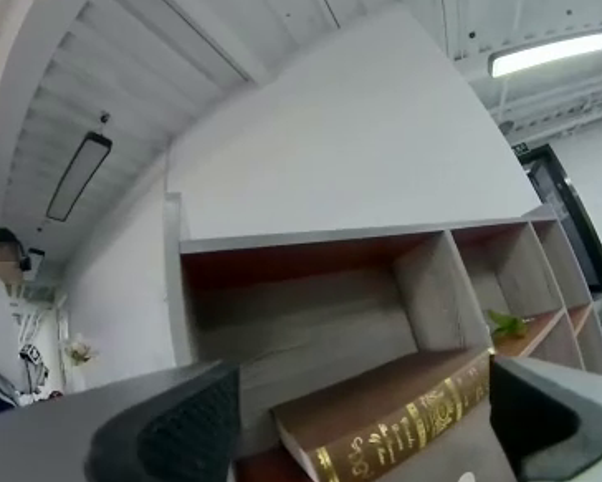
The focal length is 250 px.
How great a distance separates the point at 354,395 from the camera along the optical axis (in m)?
0.237

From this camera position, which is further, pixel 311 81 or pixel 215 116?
pixel 215 116

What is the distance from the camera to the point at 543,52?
0.930 meters

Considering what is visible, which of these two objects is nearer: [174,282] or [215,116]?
[174,282]

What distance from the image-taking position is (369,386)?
0.247 m

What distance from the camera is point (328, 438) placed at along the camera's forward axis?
0.155 m

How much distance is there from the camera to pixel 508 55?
1017 mm

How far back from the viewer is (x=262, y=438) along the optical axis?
25.3 cm

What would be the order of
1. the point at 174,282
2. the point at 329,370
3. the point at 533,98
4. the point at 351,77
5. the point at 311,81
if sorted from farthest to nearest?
the point at 533,98 > the point at 311,81 > the point at 351,77 > the point at 329,370 > the point at 174,282

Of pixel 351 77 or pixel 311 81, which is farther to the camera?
pixel 311 81

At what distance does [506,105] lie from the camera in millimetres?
1755

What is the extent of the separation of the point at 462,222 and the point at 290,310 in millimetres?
274

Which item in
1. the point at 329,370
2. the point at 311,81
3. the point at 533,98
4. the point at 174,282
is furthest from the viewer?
the point at 533,98

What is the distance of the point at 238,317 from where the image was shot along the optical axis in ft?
1.007

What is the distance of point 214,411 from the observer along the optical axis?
9.0 centimetres

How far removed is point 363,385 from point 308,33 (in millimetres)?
1829

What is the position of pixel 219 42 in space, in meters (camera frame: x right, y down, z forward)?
(-0.497, -1.055, 1.168)

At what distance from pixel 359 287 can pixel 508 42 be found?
2.492 metres

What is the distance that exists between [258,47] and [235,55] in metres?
0.240

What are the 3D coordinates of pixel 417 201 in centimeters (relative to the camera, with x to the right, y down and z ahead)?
(41.2, -14.6, 81.8)

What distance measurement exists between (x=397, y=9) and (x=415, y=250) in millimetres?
1636

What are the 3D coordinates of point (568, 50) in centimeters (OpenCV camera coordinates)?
(178.8, -142.5, 85.0)

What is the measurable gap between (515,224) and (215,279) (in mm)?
528
